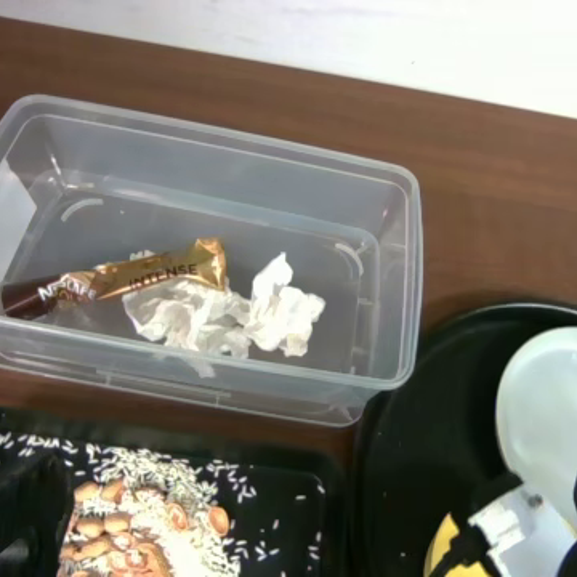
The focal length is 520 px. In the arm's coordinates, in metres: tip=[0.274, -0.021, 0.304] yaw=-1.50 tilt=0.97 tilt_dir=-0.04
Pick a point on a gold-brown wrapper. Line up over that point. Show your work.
Gold-brown wrapper: at (196, 263)
Where the gripper would land: (252, 549)
Offset right in the picture ≈ -0.060 m
Offset up in the picture ≈ 0.197 m
Picture right, in the arm's axes = (cos(yaw), sin(yaw)) = (cos(-1.50), sin(-1.50)) = (0.071, -0.997)
Picture up, in the arm's axes = (-sin(yaw), cos(yaw)) = (0.997, 0.071)
Move = offset right × picture right + offset up × picture up = -0.060 × (0.071, -0.997) + 0.197 × (0.997, 0.071) = (0.192, 0.074) m
New position = tip + move = (0.274, -0.021) + (0.192, 0.074) = (0.466, 0.053) m
Length of the move = √(0.192² + 0.074²) = 0.206 m
Already lined up (within 0.02 m)? 0.206 ≥ 0.02, so no
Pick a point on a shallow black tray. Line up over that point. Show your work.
Shallow black tray: at (286, 472)
Where the gripper would land: (252, 549)
Offset right in the picture ≈ 0.021 m
Offset up in the picture ≈ 0.054 m
Picture right, in the arm's axes = (cos(yaw), sin(yaw)) = (cos(-1.50), sin(-1.50)) = (0.071, -0.997)
Picture up, in the arm's axes = (-sin(yaw), cos(yaw)) = (0.997, 0.071)
Move = offset right × picture right + offset up × picture up = 0.021 × (0.071, -0.997) + 0.054 × (0.997, 0.071) = (0.055, -0.017) m
New position = tip + move = (0.274, -0.021) + (0.055, -0.017) = (0.329, -0.038) m
Length of the move = √(0.055² + (-0.017)²) = 0.058 m
Already lined up (within 0.02 m)? 0.058 ≥ 0.02, so no
